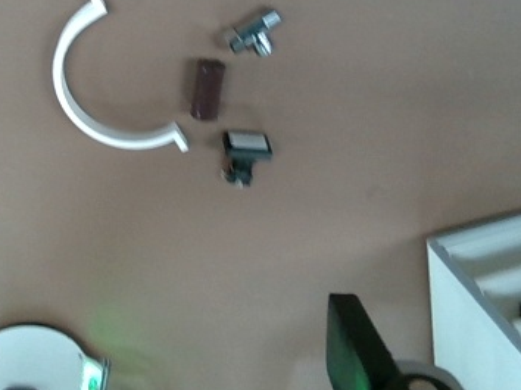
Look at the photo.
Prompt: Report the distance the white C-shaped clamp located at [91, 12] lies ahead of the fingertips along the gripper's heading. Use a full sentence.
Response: Only counting the approach direction, the white C-shaped clamp located at [91, 12] is forward of the fingertip plane by 0.40 m.

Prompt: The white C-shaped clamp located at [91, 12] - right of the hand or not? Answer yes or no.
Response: No.

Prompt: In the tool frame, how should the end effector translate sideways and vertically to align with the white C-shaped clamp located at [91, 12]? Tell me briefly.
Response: Move the gripper 0.09 m left and 0.12 m up.

